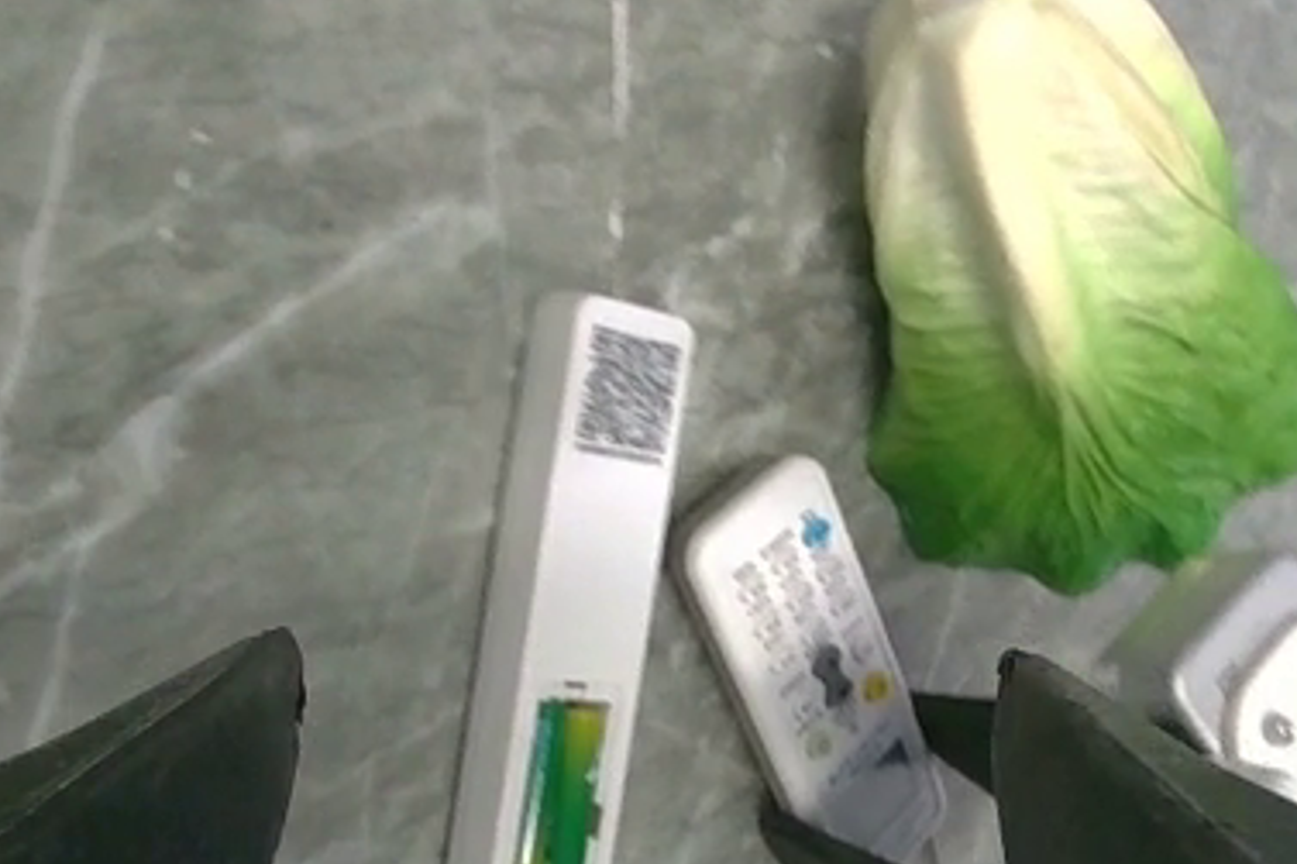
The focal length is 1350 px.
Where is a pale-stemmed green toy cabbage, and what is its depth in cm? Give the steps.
Location: (1102, 383)
Opposite edges: (879, 274), (1275, 269)
Span in pixels = √((1275 - 879)² + (274 - 269)²) = 396 px
Physical span ≈ 9.9 cm
Distance = focal length · physical span / span in pixels = 1350 · 9.9 / 396 = 33.8 cm
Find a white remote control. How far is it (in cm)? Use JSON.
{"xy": [775, 573], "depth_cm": 34.7}
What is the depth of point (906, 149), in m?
0.33
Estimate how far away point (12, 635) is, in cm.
24.9
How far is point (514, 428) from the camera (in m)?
0.32
